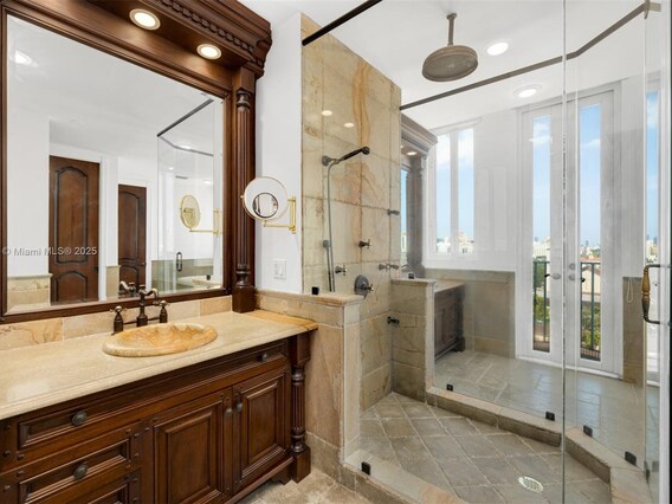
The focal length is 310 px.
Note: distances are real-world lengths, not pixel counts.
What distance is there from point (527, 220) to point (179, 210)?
254cm

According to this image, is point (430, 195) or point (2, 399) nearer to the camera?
point (2, 399)

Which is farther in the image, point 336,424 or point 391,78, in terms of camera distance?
point 391,78

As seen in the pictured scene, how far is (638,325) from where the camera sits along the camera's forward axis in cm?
159

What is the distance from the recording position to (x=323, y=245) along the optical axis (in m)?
2.06

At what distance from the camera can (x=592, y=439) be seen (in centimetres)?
179

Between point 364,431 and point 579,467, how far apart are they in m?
1.16

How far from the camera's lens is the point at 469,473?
1737mm

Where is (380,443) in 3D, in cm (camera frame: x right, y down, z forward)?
(27, 120, 199)

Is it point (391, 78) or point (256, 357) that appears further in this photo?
point (391, 78)

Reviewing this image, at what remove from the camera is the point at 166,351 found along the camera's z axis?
1.22m

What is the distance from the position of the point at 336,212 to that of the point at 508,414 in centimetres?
177

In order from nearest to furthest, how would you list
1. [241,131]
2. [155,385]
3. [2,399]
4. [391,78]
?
[2,399] < [155,385] < [241,131] < [391,78]

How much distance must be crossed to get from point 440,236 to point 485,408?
1.30m

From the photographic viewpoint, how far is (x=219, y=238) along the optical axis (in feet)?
6.67

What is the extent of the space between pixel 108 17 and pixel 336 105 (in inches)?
51.8

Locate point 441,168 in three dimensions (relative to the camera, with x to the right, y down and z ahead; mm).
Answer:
(861, -684, 2608)

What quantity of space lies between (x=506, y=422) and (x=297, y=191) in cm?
202

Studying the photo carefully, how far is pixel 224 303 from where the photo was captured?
201cm

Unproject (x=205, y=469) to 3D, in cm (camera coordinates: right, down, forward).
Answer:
(-56, 93, 132)

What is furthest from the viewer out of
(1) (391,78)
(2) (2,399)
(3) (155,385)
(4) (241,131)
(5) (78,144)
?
(1) (391,78)

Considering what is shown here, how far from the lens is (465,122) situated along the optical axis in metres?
2.52

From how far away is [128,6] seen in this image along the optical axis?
1478 millimetres
